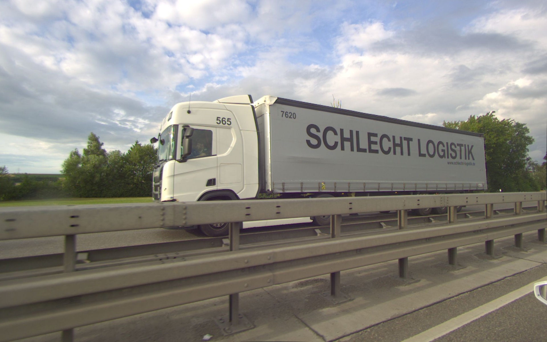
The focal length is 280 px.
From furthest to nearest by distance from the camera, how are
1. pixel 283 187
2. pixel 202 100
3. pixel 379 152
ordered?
pixel 379 152 > pixel 283 187 > pixel 202 100

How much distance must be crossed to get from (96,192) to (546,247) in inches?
2936

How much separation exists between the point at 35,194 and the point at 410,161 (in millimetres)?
74607

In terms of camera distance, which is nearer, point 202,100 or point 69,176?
point 202,100

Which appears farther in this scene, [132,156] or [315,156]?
[132,156]

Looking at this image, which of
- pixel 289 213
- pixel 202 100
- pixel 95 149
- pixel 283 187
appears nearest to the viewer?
pixel 289 213

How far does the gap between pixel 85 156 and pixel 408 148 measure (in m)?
72.4

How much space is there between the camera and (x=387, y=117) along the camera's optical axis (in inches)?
450

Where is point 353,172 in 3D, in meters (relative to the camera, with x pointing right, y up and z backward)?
(2.86, 0.02, -10.25)

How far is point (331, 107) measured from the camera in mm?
9697

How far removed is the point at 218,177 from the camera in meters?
7.65

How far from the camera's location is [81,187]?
63139 millimetres

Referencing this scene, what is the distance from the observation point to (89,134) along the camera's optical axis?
2722 inches

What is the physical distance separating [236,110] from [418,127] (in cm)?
871

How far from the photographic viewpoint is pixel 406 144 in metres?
12.0

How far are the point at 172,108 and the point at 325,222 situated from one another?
18.5ft

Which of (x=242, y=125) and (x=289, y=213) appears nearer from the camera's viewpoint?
(x=289, y=213)

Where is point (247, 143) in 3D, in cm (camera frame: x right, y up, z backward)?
(-81, 83, -814)

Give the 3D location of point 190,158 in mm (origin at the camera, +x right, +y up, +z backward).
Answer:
(-2229, 371, -7310)

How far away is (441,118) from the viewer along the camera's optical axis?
35.8m

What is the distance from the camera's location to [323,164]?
945cm

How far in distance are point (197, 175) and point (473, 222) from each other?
5991 mm

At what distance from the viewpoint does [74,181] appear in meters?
64.0
